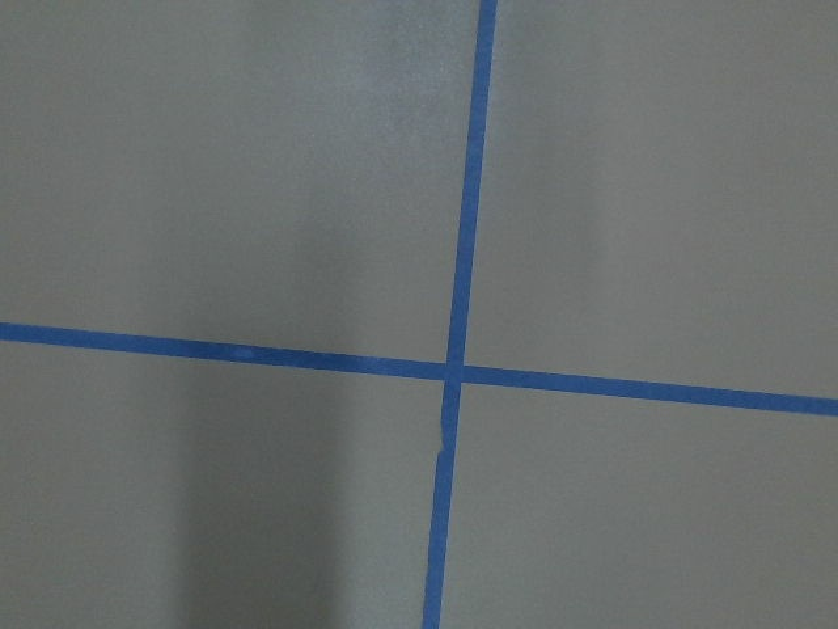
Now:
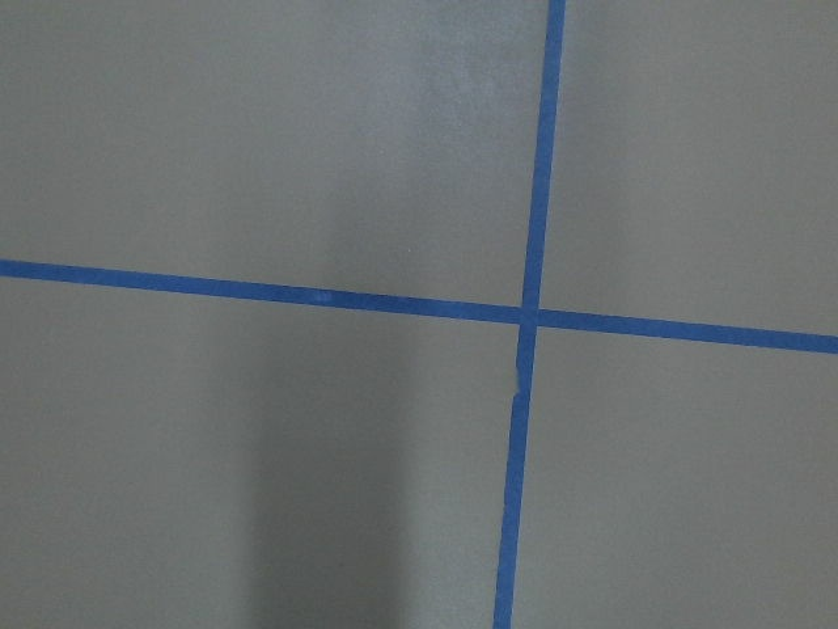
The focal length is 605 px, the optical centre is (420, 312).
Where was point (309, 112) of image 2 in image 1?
[230, 162]
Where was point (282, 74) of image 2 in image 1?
[201, 121]
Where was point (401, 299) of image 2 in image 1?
[325, 355]
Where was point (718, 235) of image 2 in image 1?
[637, 292]
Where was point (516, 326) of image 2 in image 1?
[441, 383]
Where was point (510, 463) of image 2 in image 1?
[434, 520]
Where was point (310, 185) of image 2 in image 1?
[231, 237]
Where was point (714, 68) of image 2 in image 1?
[634, 128]
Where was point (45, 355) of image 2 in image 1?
out of view
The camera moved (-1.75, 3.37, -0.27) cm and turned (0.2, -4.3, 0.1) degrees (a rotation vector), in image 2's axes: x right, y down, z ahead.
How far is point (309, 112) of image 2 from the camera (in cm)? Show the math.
Same point in image 1: (230, 162)
Lens distortion: small
Without the rotation = (230, 162) rotated by (-0.2, 4.3, -0.1) degrees = (279, 168)
Shift in y = 168 - 112 = 56 px
Pixels from centre = 168 - 312 = -144 px
Depth = (focal length * move down - pixels from centre * move ahead) / shift = (605 * 3.37 - (-144) * (-0.27)) / 56 = (2038.85 - 38.88) / 56 = 1999.97 / 56 = 35.7 cm
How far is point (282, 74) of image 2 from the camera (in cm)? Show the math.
Same point in image 1: (201, 121)
Lens distortion: small
Without the rotation = (201, 121) rotated by (-0.2, 4.3, -0.1) degrees = (251, 128)
Shift in y = 128 - 74 = 54 px
Pixels from centre = 128 - 312 = -184 px
Depth = (focal length * move down - pixels from centre * move ahead) / shift = (605 * 3.37 - (-184) * (-0.27)) / 54 = (2038.85 - 49.68) / 54 = 1989.17 / 54 = 36.8 cm
